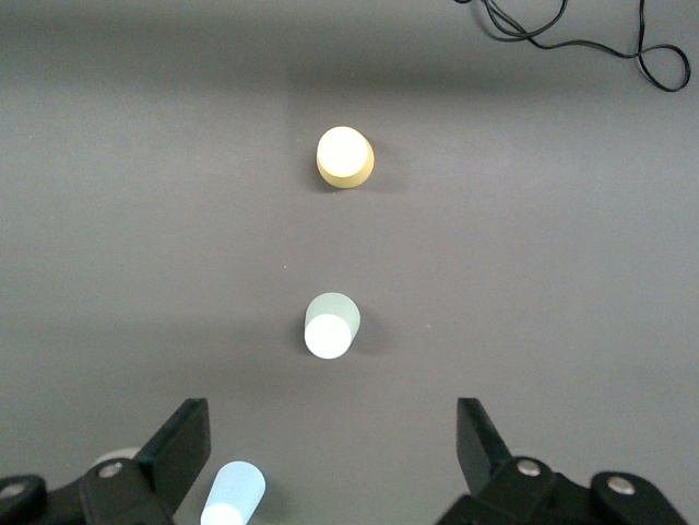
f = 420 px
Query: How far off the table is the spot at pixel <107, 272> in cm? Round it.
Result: Approx. 0 centimeters.
